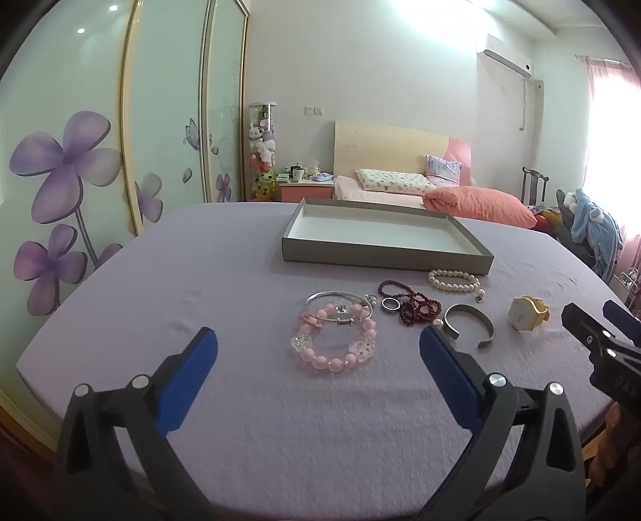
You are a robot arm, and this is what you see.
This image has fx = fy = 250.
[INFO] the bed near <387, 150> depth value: 213.2cm.
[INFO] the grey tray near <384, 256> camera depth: 32.8cm.
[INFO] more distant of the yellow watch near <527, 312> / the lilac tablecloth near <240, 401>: The yellow watch.
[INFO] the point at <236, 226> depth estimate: 45.5cm.
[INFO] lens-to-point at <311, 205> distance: 50.9cm.
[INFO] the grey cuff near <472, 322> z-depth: 24.3cm.
